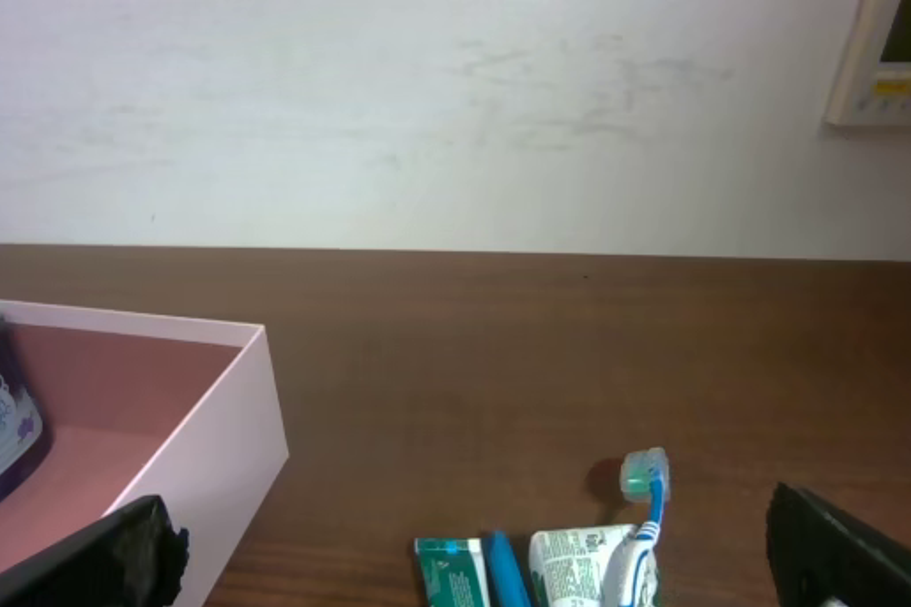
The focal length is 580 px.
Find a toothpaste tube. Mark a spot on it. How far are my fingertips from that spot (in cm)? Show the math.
Where the fingertips would meet: at (446, 527), depth ≈ 9.5 cm
Toothpaste tube: at (450, 558), depth ≈ 27.6 cm
Ahead = object depth − fingertip depth = 27.6 − 9.5 = 18.1 cm
Right of the fingertips ≈ 0.1 cm
Down from the fingertips ≈ 8.1 cm
Distance = √(ahead² + right² + down²) = √(18.1² + 0.1² + 8.1²) = 19.8 cm
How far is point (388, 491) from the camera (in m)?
0.327
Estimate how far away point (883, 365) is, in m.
0.440
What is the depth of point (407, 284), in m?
0.560
